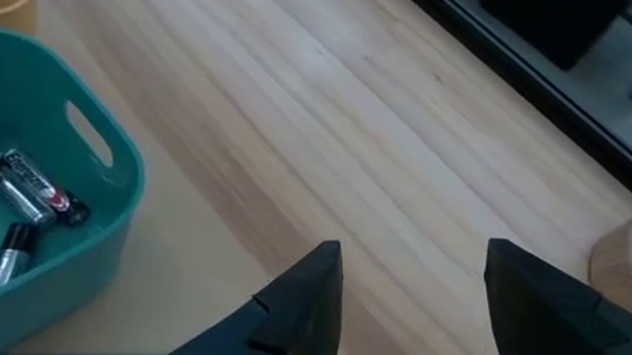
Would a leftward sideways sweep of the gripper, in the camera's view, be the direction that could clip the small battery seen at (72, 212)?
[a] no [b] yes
[b]
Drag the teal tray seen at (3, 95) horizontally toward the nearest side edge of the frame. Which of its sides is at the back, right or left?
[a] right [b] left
[a]
